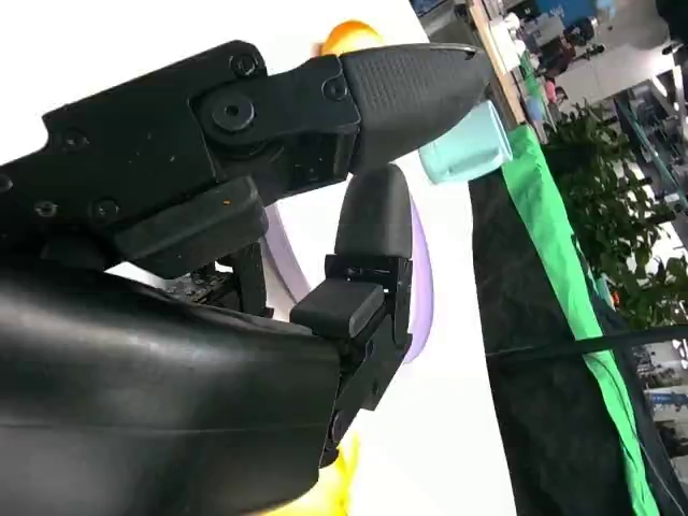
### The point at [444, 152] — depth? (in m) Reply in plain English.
The camera sees the point at [444, 152] at a depth of 0.584 meters.

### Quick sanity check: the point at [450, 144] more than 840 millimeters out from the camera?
No

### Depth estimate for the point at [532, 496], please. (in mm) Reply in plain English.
The z-distance from the camera to the point at [532, 496] is 794 millimeters.

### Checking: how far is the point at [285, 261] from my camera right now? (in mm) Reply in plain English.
Seen from the camera, the point at [285, 261] lies at a depth of 257 millimeters.

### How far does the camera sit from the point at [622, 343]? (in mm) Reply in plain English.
In this image, the depth of the point at [622, 343] is roughly 781 millimeters.

